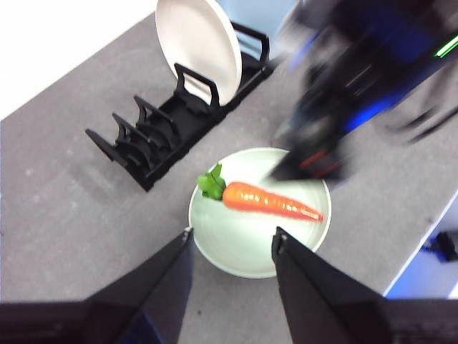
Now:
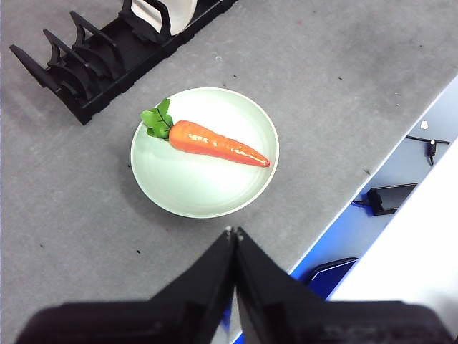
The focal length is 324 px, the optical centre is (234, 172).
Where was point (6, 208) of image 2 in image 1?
[80, 273]
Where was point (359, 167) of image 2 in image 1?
[420, 216]
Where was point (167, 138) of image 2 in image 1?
[220, 199]
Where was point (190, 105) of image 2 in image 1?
[241, 166]
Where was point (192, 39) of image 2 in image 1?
[238, 106]
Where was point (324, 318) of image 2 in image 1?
on the gripper
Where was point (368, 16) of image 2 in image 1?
hidden
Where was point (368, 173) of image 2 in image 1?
[431, 221]
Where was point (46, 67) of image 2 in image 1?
[114, 144]
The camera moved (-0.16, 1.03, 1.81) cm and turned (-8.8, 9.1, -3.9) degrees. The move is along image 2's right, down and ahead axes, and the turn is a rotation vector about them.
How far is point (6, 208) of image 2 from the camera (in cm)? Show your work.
In image 1: (80, 273)
Lens distortion: small
Corrected for the turn = (80, 273) rotated by (8.8, -9.1, 3.9) degrees = (13, 214)
Shift in x = 13 - 6 = 7 px, too small to triangulate
Estimated depth ~ 43.7 cm
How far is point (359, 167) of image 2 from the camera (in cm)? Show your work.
In image 1: (420, 216)
Lens distortion: small
Corrected for the turn = (420, 216) rotated by (8.8, -9.1, 3.9) degrees = (354, 174)
Shift in y = 174 - 167 = 7 px, too small to triangulate
Estimated depth ~ 45.4 cm
